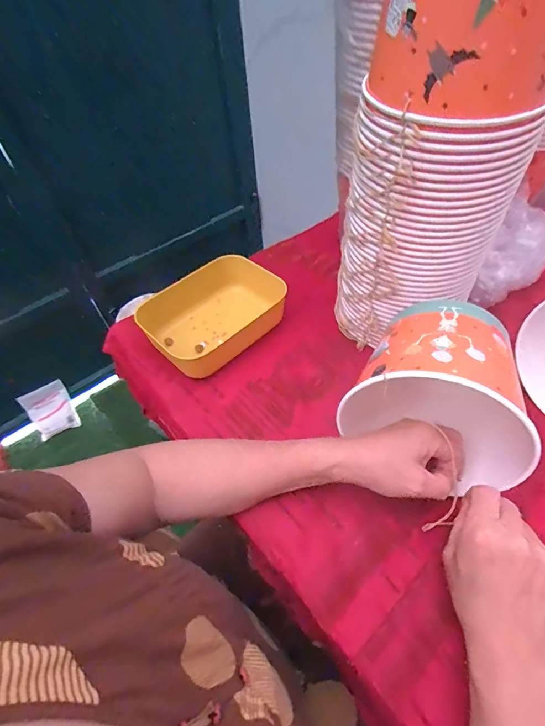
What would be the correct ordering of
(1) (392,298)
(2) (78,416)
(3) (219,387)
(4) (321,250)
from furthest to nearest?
(2) (78,416) → (4) (321,250) → (3) (219,387) → (1) (392,298)

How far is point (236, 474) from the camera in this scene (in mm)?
343

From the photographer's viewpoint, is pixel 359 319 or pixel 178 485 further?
pixel 359 319

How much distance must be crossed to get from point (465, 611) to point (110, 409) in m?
1.44

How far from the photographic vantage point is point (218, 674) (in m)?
0.25

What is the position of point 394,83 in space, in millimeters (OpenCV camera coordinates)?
(96, -221, 286)

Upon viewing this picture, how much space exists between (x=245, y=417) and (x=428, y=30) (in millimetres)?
381

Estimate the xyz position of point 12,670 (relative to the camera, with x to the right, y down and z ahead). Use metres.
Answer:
(-0.120, 0.143, 0.168)

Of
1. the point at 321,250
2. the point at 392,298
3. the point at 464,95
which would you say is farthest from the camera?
the point at 321,250

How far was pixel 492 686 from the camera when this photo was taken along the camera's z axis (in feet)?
0.80

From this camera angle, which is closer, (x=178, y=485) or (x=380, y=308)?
(x=178, y=485)

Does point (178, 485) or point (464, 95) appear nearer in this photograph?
point (464, 95)

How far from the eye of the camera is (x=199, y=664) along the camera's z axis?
0.24 meters

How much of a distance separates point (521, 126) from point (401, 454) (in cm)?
28.4

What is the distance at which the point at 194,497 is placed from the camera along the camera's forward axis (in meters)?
0.34

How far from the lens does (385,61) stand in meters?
0.28

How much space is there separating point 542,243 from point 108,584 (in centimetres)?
59.9

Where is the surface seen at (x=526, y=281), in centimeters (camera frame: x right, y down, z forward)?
(35.6, -11.4, 50.8)

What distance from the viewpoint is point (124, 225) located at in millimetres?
758

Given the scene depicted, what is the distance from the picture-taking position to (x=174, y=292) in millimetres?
531

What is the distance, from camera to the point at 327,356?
1.616ft

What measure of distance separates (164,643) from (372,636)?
178 mm

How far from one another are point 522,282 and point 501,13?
359 mm
